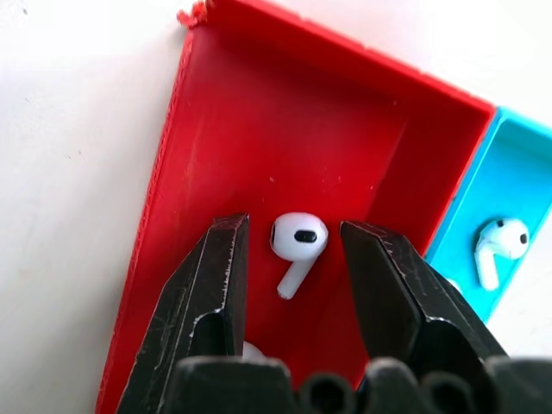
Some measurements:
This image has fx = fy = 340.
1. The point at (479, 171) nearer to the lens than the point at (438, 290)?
no
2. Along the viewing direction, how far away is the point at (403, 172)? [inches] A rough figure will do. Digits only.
4
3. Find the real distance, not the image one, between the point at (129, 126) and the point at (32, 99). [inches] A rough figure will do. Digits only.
1
